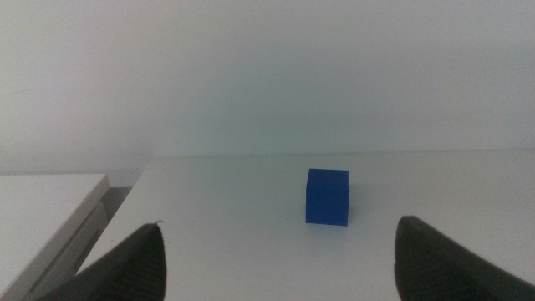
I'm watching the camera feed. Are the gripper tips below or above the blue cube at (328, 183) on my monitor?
Below
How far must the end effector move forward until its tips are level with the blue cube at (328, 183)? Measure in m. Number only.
0.306
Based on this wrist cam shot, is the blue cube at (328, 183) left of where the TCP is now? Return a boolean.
False
